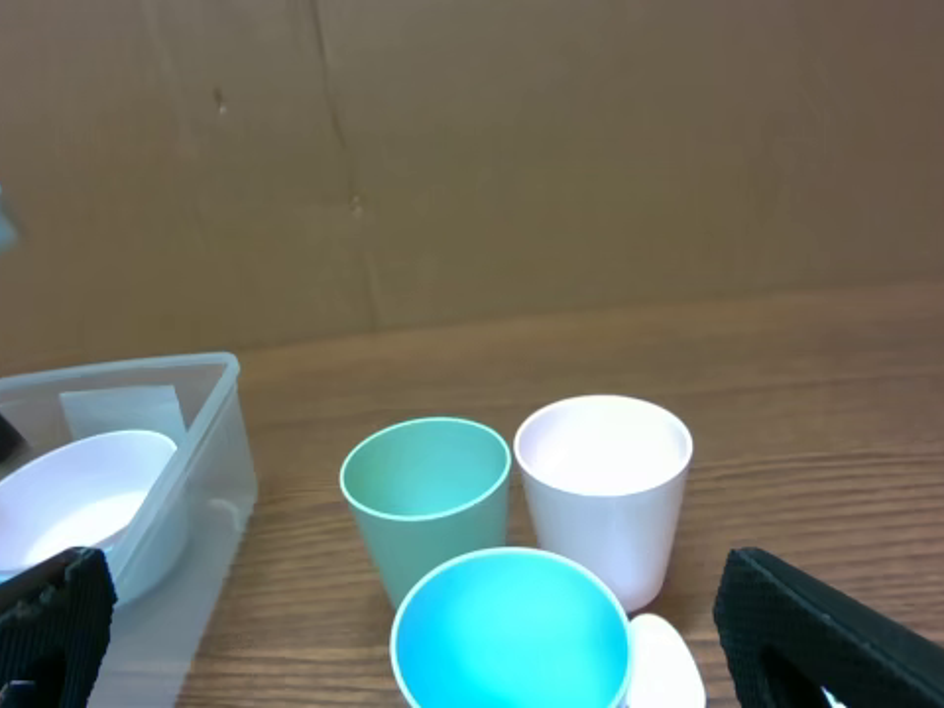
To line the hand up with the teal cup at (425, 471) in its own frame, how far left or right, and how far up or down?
0.4 inches to the right; 4.8 inches down
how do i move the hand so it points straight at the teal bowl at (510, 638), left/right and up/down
1.6 inches to the right; 5.1 inches down
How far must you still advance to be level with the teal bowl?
4.1 inches
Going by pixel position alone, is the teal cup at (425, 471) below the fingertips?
no
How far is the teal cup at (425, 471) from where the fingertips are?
9.4 inches
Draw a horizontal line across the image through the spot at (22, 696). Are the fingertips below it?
no
